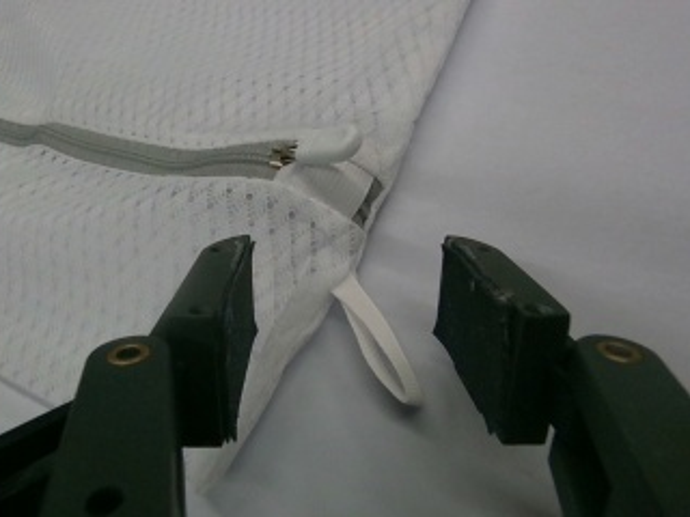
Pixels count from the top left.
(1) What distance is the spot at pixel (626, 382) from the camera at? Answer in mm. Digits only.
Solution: 63
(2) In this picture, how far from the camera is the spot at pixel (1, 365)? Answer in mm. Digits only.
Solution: 145
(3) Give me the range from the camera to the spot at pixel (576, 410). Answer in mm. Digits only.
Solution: 67
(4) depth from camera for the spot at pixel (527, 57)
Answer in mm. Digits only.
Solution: 166
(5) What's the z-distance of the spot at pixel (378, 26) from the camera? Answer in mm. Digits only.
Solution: 191
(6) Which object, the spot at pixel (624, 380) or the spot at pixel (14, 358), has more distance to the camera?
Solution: spot at pixel (14, 358)
